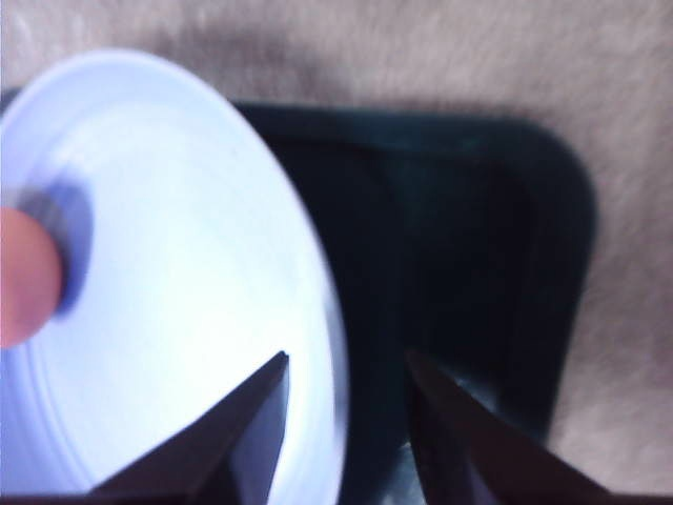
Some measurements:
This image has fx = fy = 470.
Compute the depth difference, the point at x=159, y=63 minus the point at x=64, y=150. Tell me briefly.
Close to -3.7 cm.
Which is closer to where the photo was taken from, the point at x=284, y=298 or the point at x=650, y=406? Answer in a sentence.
I'd say the point at x=650, y=406.
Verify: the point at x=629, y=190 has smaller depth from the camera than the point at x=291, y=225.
yes
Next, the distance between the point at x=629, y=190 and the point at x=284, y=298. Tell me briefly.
Estimated: 9.5 cm.
